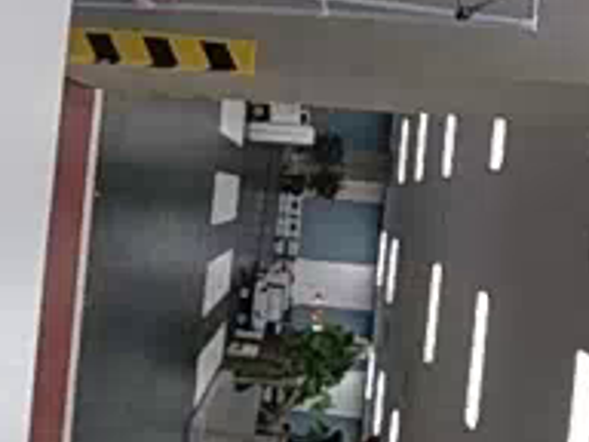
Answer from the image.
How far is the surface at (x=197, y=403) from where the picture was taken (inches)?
266.5 in
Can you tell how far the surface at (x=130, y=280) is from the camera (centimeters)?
400.2 cm
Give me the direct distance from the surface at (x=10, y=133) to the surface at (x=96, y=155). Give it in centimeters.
274.3 cm
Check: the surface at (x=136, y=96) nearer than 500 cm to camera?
yes
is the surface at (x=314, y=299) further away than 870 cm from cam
yes
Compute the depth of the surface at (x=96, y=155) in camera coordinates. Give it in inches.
122.5 in
